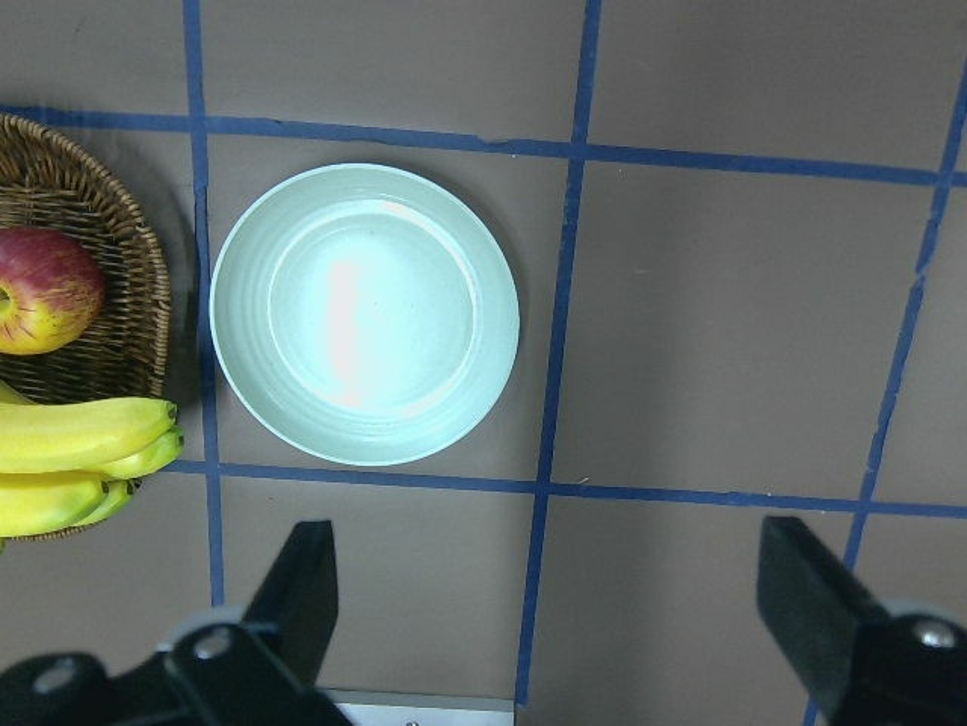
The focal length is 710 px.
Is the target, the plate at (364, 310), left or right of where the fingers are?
left

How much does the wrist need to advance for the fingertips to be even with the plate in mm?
314mm

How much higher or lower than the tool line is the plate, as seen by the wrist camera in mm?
7mm up

